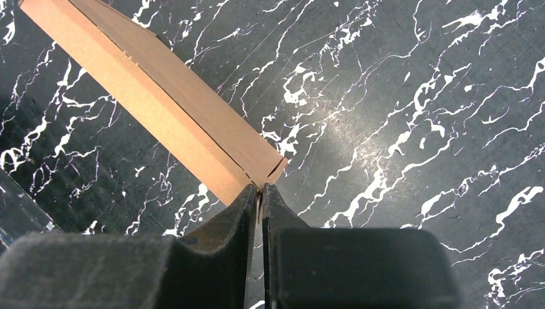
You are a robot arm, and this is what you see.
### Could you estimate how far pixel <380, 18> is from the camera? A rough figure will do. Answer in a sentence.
In camera coordinates, pixel <380, 18> has a depth of 28 centimeters.

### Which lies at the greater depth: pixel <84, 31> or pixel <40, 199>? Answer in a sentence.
In this photo, of pixel <84, 31> and pixel <40, 199>, the more distant one is pixel <40, 199>.

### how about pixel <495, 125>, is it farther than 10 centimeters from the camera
Yes.

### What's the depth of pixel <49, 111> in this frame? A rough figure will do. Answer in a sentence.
The distance between the lens and pixel <49, 111> is 33 centimeters.

